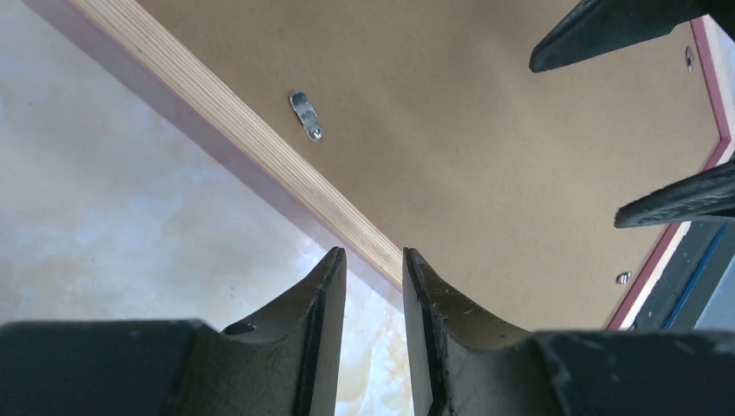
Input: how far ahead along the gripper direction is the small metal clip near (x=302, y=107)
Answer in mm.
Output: 64 millimetres more.
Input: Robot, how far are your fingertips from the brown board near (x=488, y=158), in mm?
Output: I estimate 125 millimetres.
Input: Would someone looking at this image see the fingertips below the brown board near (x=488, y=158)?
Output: Yes.
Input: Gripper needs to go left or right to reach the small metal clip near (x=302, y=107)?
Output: Easy: left.
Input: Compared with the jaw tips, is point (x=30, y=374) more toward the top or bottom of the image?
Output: Point (x=30, y=374) is nearer the bottom of the image than the jaw tips.
